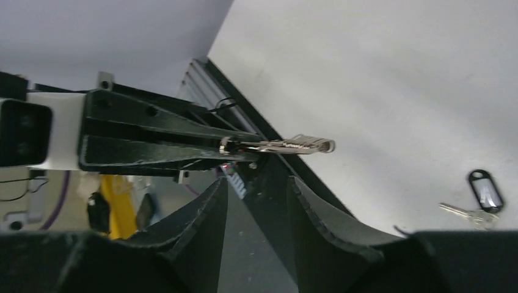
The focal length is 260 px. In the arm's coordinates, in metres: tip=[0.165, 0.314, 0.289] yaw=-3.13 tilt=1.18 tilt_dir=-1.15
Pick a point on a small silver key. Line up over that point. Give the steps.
Small silver key: pixel (484, 220)
Spot straight below the gripper: (402, 181)
Error right in the image: about 0.080 m
Error up in the image: about -0.043 m
Image right, in the arm's axes = (cos(yaw), sin(yaw)) = (cos(-3.13), sin(-3.13)) = (-1.000, -0.012)
Image up, in the arm's axes = (-sin(yaw), cos(yaw)) = (0.012, -1.000)
Move = error right * image right + error up * image up = 0.080 * (-1.000, -0.012) + (-0.043) * (0.012, -1.000) = (-0.081, 0.042) m
Target = tip + move = (0.165, 0.314) + (-0.081, 0.042) = (0.084, 0.356) m
Length of the move = sqrt((-0.081)^2 + 0.042^2) = 0.091 m
Lined up before the move (within 0.02 m)? 0.091 >= 0.02, so no
